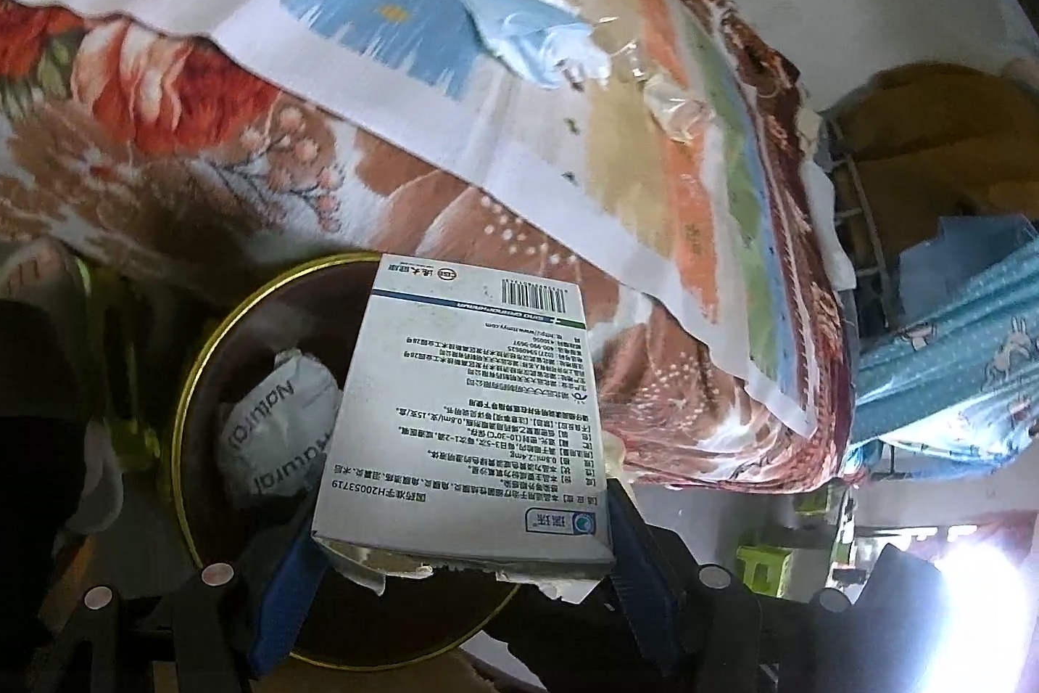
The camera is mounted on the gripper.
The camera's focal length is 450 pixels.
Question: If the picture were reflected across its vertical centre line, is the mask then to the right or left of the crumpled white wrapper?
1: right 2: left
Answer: 2

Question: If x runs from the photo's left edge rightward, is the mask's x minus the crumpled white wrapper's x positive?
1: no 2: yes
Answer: 2

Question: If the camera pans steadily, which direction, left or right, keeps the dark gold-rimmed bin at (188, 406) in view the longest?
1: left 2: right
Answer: 1

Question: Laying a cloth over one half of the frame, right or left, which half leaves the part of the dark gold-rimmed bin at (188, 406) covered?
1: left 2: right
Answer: 1

